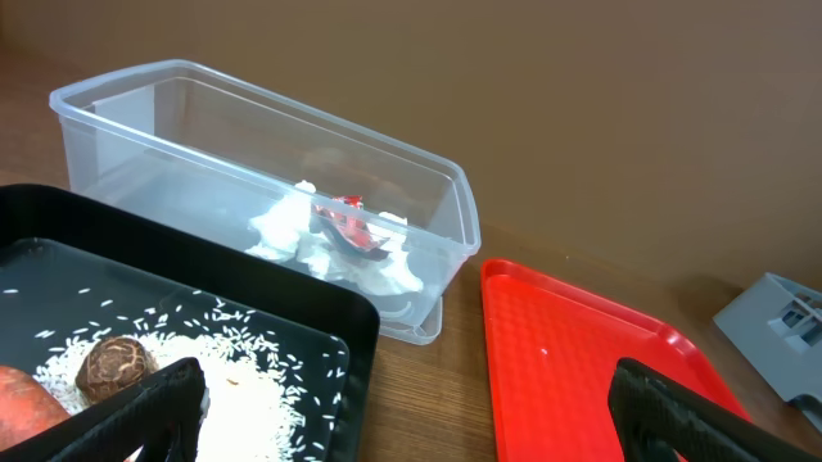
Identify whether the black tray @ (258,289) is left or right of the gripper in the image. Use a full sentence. To reach the black tray @ (258,289), the hand has to go left.
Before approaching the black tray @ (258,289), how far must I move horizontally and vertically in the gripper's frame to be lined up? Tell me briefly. You'd move 11.5 centimeters to the left and 10.4 centimeters down.
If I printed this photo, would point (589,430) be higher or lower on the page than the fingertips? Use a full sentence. Point (589,430) is lower in the photo.
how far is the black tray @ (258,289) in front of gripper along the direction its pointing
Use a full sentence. In the gripper's forward direction, the gap from the tips to the black tray @ (258,289) measures 19.2 centimeters.
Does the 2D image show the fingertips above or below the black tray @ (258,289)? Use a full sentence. The fingertips appear below the black tray @ (258,289) in the 2D image.
